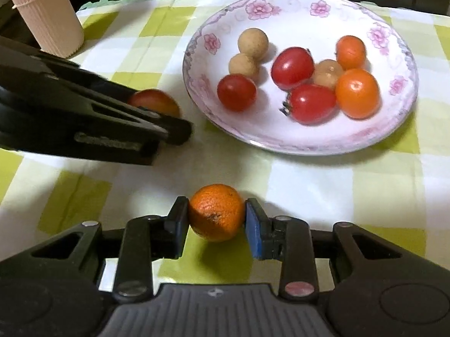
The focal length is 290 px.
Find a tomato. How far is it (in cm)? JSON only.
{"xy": [294, 65], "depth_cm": 19.9}
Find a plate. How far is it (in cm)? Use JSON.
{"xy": [311, 20], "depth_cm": 25.0}
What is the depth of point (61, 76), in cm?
16.7
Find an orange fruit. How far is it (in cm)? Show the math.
Location: (217, 210)
Endpoints: (216, 183), (216, 241)
Apparent size = 241 - 183 = 58 px
Physical size ~ 2.9 cm
Distance from the camera = focal length * physical size / apparent size = 290 * 2.9 / 58 = 14.5 cm
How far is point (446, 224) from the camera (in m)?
0.14
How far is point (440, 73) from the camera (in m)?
0.20
